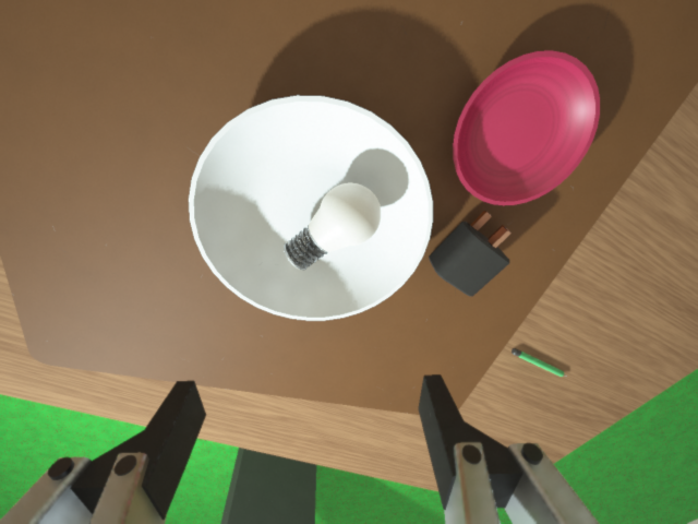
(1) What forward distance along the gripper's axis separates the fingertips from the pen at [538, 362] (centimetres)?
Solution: 17.7 centimetres
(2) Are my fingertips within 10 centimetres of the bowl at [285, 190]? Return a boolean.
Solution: false
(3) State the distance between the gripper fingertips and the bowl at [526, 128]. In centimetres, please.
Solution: 23.1 centimetres
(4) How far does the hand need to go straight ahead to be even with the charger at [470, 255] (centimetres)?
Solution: 14.1 centimetres
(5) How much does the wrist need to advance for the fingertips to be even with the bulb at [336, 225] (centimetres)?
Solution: 12.5 centimetres
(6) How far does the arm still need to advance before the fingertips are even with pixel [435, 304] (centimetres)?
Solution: 17.7 centimetres
